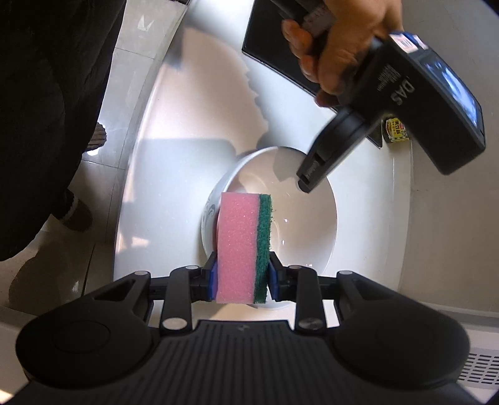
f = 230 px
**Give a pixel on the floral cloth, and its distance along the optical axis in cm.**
no floral cloth in this image

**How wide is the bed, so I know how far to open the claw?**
bed not visible

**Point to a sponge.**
(243, 246)

